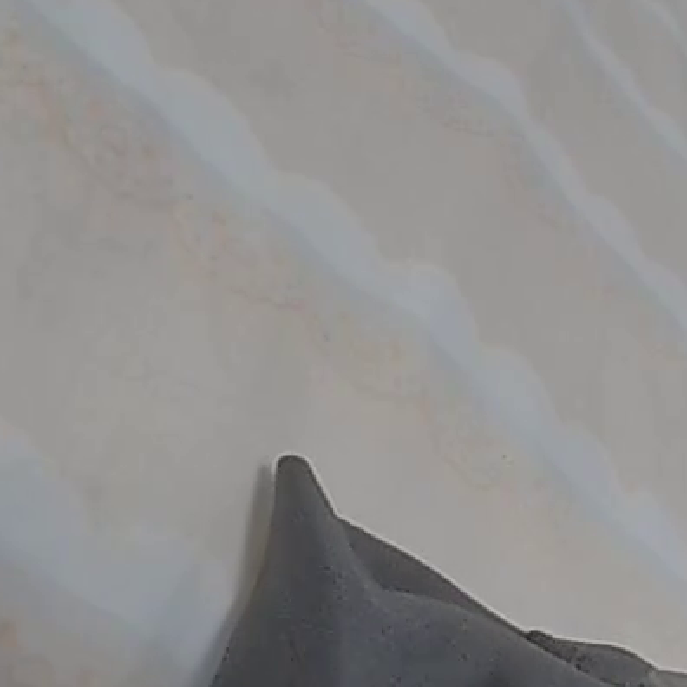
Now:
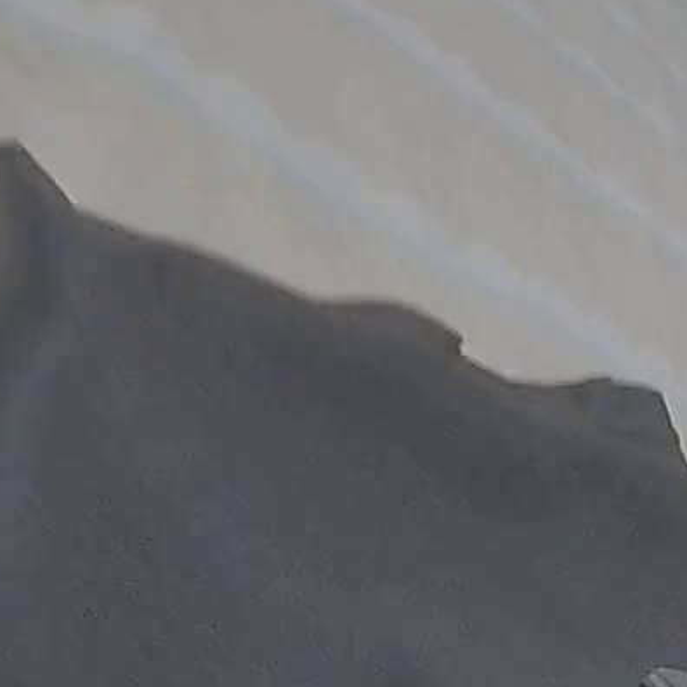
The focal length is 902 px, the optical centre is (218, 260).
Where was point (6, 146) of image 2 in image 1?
[287, 459]
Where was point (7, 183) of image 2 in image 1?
[285, 502]
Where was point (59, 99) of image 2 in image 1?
[348, 378]
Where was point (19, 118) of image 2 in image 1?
[307, 408]
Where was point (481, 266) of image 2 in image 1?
out of view
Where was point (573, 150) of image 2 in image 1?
out of view
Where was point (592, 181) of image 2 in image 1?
out of view
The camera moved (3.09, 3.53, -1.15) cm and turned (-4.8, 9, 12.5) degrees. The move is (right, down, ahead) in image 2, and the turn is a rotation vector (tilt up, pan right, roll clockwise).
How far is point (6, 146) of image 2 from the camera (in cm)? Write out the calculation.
Same point in image 1: (287, 459)
Lens distortion: small
With the camera's turn undone = (287, 459) rotated by (4.8, -9, -12.5) degrees = (179, 377)
Disparity in y = 377 - 146 = 231 px
Pixels from centre = 377 - 260 = 117 px
Depth = (focal length * move down - pixels from centre * move ahead) / disparity = (902 * 3.53 - 117 * (-1.15)) / 231 = (3184.06 - (-134.55)) / 231 = 3318.61 / 231 = 14.4 cm
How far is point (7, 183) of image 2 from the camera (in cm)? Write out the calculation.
Same point in image 1: (285, 502)
Lens distortion: small
With the camera's turn undone = (285, 502) rotated by (4.8, -9, -12.5) degrees = (186, 418)
Disparity in y = 418 - 183 = 235 px
Pixels from centre = 418 - 260 = 158 px
Depth = (focal length * move down - pixels from centre * move ahead) / disparity = (902 * 3.53 - 158 * (-1.15)) / 235 = (3184.06 - (-181.7)) / 235 = 3365.76 / 235 = 14.3 cm
